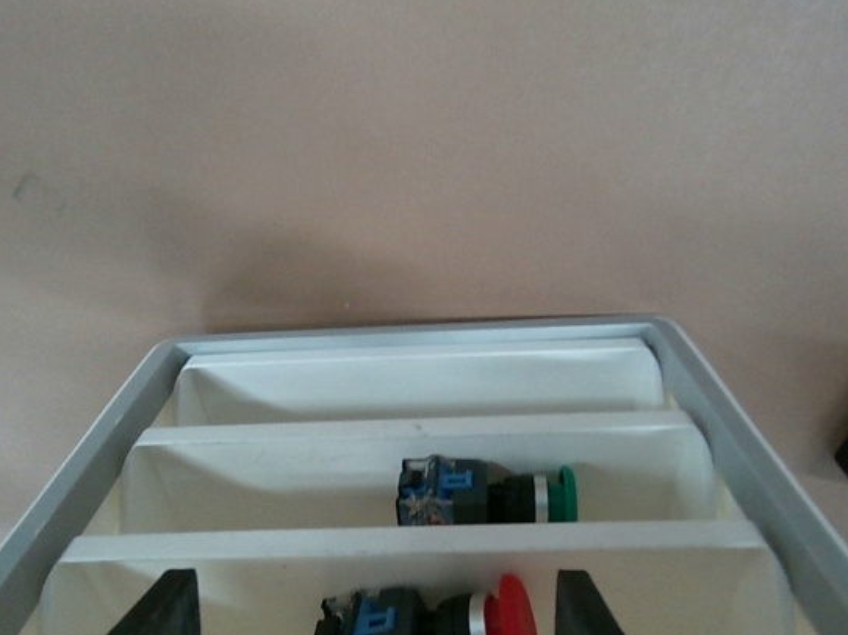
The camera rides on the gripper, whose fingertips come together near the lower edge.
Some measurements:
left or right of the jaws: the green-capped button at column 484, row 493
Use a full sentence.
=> For alignment with the green-capped button at column 484, row 493, the direction of travel is right.
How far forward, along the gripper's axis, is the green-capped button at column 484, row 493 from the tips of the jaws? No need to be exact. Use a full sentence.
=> In the pointing direction, the distance still to close between the jaws and the green-capped button at column 484, row 493 is 10 centimeters.
